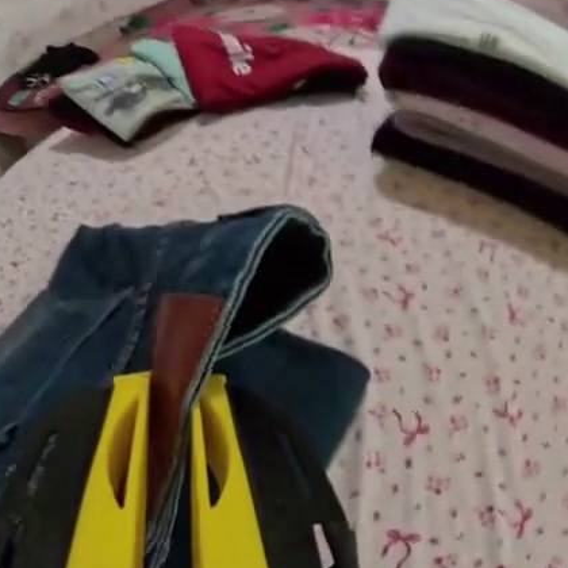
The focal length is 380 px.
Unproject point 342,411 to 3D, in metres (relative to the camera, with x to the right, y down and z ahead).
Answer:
(0.047, 0.092, 0.279)

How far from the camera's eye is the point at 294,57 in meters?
0.695

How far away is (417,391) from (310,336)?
107 millimetres

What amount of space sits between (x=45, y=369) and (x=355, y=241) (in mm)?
354

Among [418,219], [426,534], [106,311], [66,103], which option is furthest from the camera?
[66,103]

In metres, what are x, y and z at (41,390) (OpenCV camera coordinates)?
(-0.218, 0.090, 0.284)

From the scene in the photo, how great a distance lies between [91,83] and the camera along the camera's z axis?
0.634 m

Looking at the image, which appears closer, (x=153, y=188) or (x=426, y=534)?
(x=426, y=534)

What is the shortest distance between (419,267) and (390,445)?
0.655 feet

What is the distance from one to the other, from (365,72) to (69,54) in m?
1.607

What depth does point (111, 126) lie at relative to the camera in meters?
0.616

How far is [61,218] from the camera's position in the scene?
52.7cm

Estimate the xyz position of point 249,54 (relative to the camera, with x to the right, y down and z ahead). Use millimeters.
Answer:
(-37, -452, 705)

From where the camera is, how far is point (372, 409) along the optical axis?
0.304 metres

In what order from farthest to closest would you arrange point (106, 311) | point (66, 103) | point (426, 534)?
point (66, 103), point (106, 311), point (426, 534)

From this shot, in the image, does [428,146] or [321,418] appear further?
[428,146]

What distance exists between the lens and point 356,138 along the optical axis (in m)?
0.607

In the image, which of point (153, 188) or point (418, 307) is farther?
point (153, 188)

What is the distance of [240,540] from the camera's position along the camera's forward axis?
0.061 m

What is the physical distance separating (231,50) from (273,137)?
0.810 feet

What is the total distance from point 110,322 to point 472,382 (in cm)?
33.6

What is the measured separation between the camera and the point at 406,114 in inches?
19.74

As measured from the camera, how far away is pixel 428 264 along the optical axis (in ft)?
1.360
